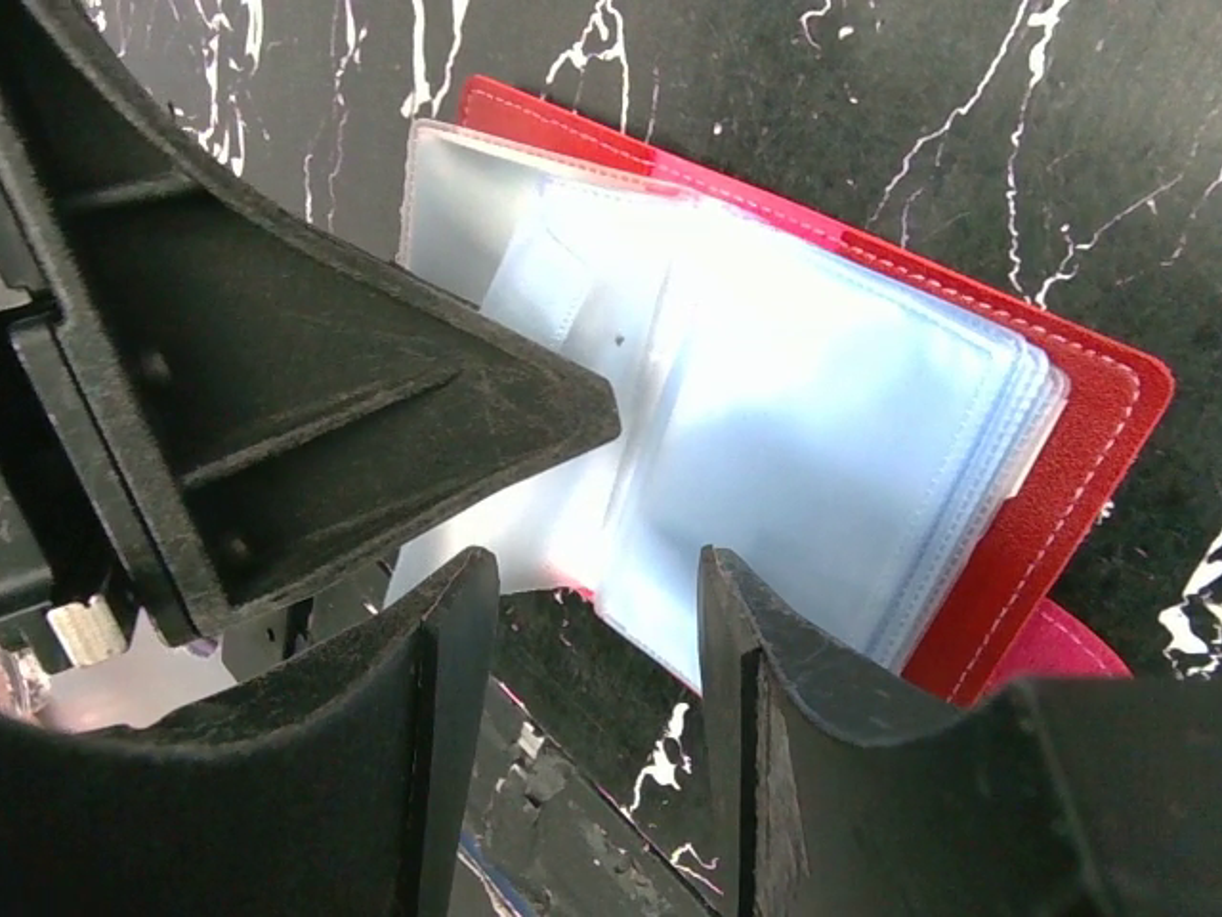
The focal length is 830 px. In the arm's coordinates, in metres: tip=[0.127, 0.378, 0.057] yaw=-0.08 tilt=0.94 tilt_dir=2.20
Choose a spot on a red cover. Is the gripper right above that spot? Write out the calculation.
Red cover: at (1119, 396)
Where the gripper would land: (689, 530)
Offset right in the picture ~ 0.075 m
Offset up in the picture ~ 0.033 m
Picture right, in the arm's axes = (cos(yaw), sin(yaw)) = (cos(-0.08), sin(-0.08)) = (0.997, -0.080)
Picture up, in the arm's axes = (-sin(yaw), cos(yaw)) = (0.080, 0.997)
Move = offset right * picture right + offset up * picture up = 0.075 * (0.997, -0.080) + 0.033 * (0.080, 0.997) = (0.077, 0.027) m
New position = tip + move = (0.127, 0.378) + (0.077, 0.027) = (0.204, 0.405) m
Length of the move = sqrt(0.077**2 + 0.027**2) = 0.082 m
Lined up (within 0.02 m)? 0.082 >= 0.02, so no
